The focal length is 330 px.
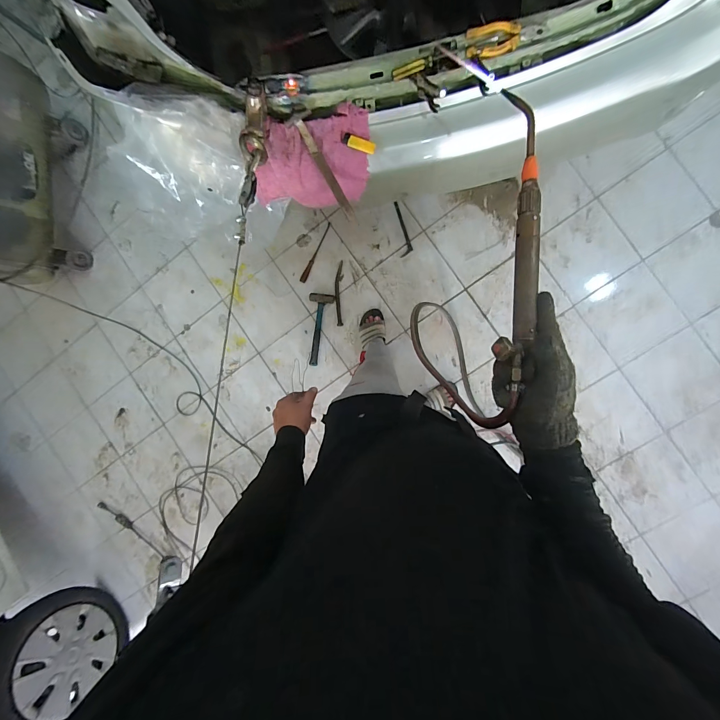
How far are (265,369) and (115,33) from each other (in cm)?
116.0

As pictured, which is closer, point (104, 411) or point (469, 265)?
point (469, 265)

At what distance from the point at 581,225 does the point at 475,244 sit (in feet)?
1.445

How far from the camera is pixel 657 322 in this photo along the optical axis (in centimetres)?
138.1

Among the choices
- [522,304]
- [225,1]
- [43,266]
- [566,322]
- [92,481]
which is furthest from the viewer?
[92,481]

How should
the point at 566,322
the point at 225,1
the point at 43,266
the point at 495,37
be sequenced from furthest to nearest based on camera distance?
1. the point at 43,266
2. the point at 566,322
3. the point at 225,1
4. the point at 495,37

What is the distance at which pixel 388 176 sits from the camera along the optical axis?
4.510 ft

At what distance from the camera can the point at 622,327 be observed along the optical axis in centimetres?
139.9

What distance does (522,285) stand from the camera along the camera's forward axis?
0.403 meters

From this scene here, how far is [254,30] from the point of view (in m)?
0.994

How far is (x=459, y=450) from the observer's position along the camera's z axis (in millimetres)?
429

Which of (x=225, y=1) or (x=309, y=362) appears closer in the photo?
(x=225, y=1)

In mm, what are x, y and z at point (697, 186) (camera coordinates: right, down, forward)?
(1488, -764, 1448)

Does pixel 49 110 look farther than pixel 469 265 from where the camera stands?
Yes

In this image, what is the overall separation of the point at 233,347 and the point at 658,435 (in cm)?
189.4

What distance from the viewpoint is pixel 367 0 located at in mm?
968

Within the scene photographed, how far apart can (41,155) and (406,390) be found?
198.6cm

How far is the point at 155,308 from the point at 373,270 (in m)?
1.121

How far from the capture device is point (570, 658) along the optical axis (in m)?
0.291

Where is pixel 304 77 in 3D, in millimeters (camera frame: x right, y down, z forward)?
(-129, -663, 771)

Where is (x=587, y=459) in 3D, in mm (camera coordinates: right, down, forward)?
(973, 427, 1404)

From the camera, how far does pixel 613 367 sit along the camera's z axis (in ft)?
4.570

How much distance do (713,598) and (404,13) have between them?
2.473 metres
